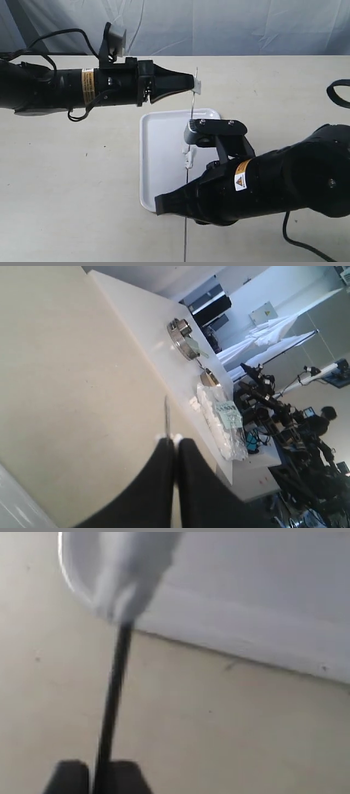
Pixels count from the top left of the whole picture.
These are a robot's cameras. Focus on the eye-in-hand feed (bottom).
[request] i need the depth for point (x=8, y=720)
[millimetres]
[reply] ~240mm
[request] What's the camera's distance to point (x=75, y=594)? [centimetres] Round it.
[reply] ~23cm
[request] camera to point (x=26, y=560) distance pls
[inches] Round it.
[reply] ~10in
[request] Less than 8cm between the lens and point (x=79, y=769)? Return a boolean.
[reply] False
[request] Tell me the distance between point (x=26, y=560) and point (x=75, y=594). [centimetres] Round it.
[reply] ~3cm
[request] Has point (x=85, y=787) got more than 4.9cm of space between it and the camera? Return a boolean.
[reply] True
